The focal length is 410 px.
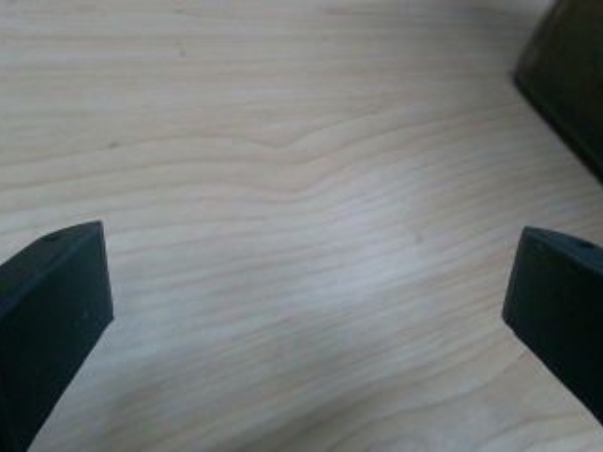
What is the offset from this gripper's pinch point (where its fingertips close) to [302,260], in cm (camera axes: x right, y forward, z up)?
(-0.1, 3.0, -0.6)

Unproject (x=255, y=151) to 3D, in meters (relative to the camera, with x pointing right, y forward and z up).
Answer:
(-0.019, 0.166, 0.030)

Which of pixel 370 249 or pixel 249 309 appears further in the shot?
pixel 370 249

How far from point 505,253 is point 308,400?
96 millimetres

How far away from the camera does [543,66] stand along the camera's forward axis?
0.222m

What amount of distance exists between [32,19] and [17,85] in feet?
0.171

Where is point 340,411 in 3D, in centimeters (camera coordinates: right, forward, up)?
(1.1, 11.8, -5.3)

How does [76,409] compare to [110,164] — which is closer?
[76,409]

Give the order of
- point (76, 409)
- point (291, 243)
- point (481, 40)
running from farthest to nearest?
point (481, 40) > point (291, 243) > point (76, 409)

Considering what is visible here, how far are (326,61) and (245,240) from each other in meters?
0.122

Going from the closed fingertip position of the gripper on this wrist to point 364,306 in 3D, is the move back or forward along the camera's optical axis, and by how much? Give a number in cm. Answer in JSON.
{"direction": "forward", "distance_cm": 2.5}

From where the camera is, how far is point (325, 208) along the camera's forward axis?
0.514ft

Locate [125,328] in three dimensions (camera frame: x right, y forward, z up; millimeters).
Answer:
(-52, 116, -30)

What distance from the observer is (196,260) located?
0.437 feet

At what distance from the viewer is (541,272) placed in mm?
83

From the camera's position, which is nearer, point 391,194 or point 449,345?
point 449,345

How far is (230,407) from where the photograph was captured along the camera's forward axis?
11.2 centimetres

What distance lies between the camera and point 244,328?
0.125 metres

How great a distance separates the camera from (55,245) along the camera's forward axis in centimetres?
7.2

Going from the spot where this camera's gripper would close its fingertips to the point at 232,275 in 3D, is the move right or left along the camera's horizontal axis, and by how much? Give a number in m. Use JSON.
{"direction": "left", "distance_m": 0.024}

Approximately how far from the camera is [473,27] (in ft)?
0.898

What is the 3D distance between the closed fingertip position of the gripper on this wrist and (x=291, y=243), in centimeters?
3.3

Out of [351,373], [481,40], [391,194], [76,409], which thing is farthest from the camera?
[481,40]

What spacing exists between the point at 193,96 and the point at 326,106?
6.2cm

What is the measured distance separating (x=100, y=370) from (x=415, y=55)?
223 mm

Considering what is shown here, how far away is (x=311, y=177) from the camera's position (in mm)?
164
